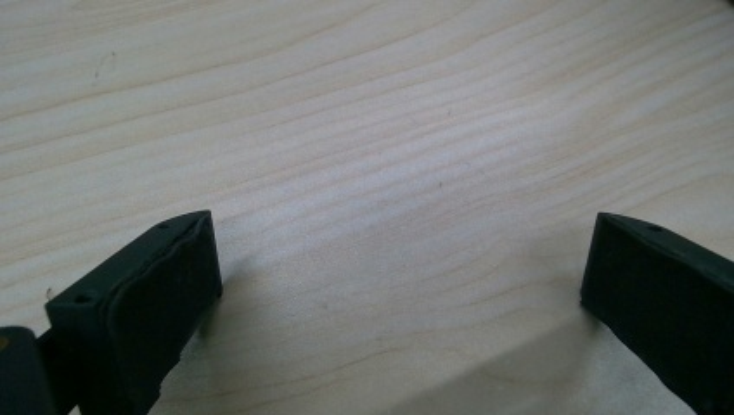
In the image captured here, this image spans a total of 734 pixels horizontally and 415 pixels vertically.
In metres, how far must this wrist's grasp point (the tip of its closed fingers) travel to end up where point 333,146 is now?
0.033

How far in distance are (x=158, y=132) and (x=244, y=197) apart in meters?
0.039

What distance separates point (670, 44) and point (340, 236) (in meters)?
0.139

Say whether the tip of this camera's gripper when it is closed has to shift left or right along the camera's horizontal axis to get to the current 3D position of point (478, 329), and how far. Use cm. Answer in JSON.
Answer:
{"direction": "right", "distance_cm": 1.8}

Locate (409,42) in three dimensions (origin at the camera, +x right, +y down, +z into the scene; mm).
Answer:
(15, -60, 136)

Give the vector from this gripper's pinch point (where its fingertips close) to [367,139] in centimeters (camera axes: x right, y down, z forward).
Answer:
(-0.9, -2.9, 0.4)

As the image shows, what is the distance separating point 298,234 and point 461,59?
84 mm

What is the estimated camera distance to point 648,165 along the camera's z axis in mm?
112

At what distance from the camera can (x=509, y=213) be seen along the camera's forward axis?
0.346ft

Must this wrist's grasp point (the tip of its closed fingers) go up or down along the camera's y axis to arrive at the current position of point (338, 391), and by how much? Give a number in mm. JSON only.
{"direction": "down", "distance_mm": 35}

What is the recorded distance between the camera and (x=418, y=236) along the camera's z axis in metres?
0.103

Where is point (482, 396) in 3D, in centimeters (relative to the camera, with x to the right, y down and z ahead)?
(2.6, 4.3, 8.5)

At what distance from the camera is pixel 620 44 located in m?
0.135

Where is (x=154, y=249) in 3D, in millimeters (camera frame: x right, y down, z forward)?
(-39, 8, 68)

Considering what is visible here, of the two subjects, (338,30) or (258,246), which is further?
(338,30)

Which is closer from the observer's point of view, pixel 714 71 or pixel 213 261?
pixel 213 261

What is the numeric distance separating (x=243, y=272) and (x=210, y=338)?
0.058 feet

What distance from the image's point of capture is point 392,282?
0.097 m

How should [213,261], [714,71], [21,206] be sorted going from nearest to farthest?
[213,261] → [21,206] → [714,71]

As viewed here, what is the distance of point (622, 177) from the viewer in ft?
0.362

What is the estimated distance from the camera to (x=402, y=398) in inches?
3.35

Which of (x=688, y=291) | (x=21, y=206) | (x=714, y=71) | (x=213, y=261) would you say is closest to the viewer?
(x=688, y=291)

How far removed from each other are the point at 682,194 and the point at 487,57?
7.4 cm

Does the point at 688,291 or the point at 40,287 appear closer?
the point at 688,291

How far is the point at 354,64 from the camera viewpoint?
0.132 meters

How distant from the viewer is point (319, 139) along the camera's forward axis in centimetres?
11.8

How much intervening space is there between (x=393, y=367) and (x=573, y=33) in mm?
133
